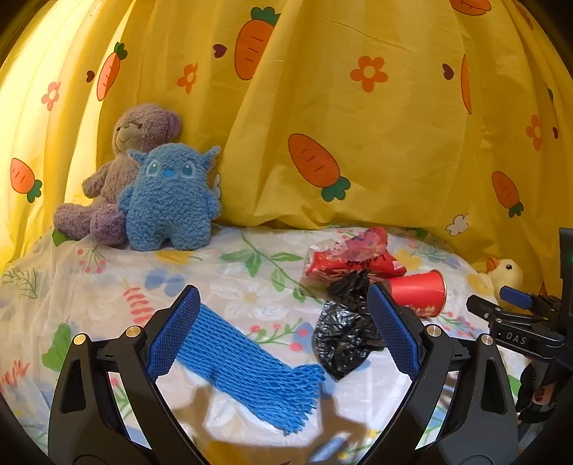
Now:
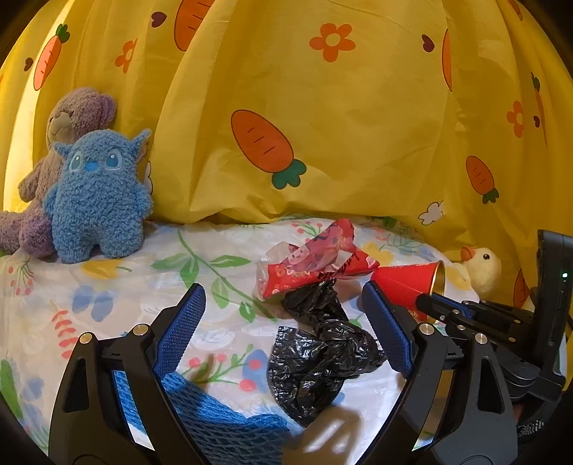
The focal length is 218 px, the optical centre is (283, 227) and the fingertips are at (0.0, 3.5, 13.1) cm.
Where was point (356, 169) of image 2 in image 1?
[390, 185]
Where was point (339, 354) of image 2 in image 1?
[368, 323]
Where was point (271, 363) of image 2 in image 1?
[316, 328]
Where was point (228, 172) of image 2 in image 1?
[285, 185]
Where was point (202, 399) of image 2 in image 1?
[260, 353]
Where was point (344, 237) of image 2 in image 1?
[380, 243]
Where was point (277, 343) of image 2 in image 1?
[323, 312]
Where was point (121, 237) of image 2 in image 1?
[193, 233]
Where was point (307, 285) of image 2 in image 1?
[348, 274]
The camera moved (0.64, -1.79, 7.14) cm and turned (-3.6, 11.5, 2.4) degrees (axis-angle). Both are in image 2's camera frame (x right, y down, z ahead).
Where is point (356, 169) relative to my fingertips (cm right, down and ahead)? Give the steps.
Match in image 1: (390, 185)
Lens distortion: too large to triangulate
Depth ≈ 33.4 cm
Right of the camera ≈ 11.9 cm
Down from the camera ≈ -9.6 cm
From the fingertips = (right, down, depth) - fingertips = (11.9, -9.6, 33.4) - (0.0, 3.5, 13.1) = (11.9, -13.1, 20.3) cm
Would closing now pinch that exact spot? no
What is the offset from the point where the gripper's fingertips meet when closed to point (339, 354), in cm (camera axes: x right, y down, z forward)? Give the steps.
Match in image 1: (368, 323)
Lens distortion: too large to triangulate
Depth ≈ 15.2 cm
Right of the camera ≈ 4.6 cm
Down from the camera ≈ 10.3 cm
From the fingertips = (right, down, depth) - fingertips = (4.6, 10.3, 15.2) - (0.0, 3.5, 13.1) = (4.6, 6.8, 2.1) cm
Would closing now pinch that exact spot? no
